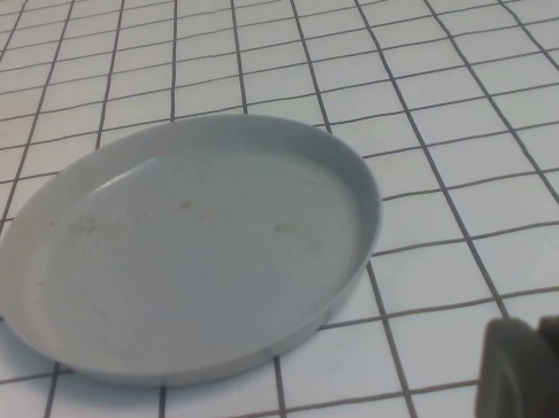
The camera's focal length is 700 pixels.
How far away from the viewer does point (219, 392) sit, in inches? Answer: About 11.6 inches
So how far away from us is point (300, 354) in this picture, in inches? Answer: About 11.9 inches
Of point (84, 365) and point (521, 397), which lies nearer to the camera? Answer: Point (521, 397)
Not the pixel distance, the real one: how far is point (415, 72) from point (84, 365), in inches? Answer: About 12.0 inches
Can you tell me whether point (274, 179) or point (415, 72) is closer to the camera? Answer: Point (274, 179)
In this picture, how far from the camera is point (534, 334), in inches? Answer: About 4.2 inches
What's the distance between point (219, 392) and point (300, 354), in inches? Answer: About 1.5 inches
Q: distance between point (274, 179) and point (534, 334), in inches? Answer: About 11.9 inches
